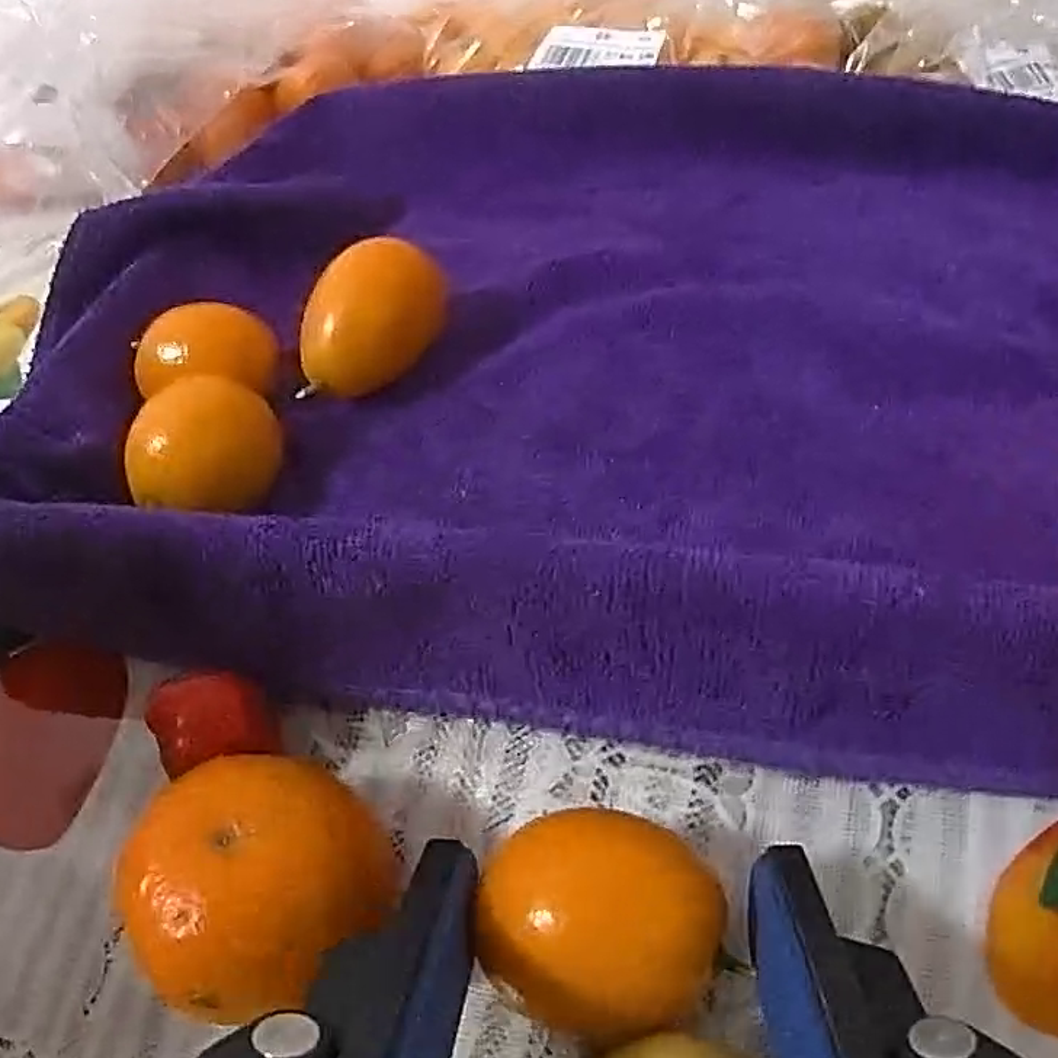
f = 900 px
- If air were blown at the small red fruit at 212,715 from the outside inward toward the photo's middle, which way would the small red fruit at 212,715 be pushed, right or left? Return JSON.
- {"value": "right"}
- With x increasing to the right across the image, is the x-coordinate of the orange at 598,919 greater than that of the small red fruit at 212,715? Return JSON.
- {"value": "yes"}
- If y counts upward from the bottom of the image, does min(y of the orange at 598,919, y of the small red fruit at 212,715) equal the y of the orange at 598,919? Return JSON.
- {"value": "yes"}
